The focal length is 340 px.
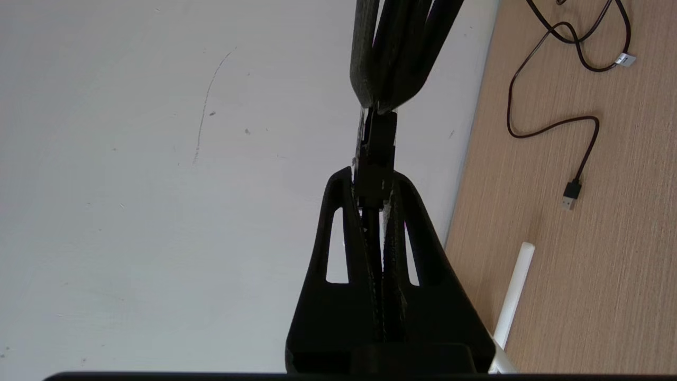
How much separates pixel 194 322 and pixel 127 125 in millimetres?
255

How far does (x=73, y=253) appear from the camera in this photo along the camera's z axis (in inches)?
15.43

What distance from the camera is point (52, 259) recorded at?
0.386m

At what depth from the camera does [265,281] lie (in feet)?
1.497

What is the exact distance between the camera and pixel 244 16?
0.460 m

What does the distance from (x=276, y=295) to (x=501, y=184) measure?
13.40 inches

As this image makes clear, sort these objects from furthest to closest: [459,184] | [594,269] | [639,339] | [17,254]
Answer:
[459,184]
[17,254]
[594,269]
[639,339]

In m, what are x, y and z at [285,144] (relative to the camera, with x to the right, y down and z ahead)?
(-0.074, -0.067, 0.470)

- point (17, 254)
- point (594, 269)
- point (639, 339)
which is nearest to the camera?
point (639, 339)

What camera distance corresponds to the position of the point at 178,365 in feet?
1.385

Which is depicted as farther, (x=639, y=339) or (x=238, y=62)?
(x=238, y=62)

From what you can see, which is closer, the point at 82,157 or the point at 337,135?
the point at 82,157

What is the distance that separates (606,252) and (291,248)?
351 millimetres

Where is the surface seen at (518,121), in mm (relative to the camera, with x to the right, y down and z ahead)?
(247, -100, 473)

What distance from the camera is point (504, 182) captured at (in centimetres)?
46.7

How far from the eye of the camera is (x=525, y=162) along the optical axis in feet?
1.449

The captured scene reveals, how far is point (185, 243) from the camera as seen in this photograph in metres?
0.428

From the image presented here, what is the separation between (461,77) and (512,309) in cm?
37.0

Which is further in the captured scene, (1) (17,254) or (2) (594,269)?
(1) (17,254)

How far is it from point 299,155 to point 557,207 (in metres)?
0.321

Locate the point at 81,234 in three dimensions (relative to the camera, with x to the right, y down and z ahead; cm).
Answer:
(-30.0, 4.7, 39.5)

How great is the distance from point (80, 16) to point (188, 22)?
0.118 m

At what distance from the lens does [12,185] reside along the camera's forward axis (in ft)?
1.233
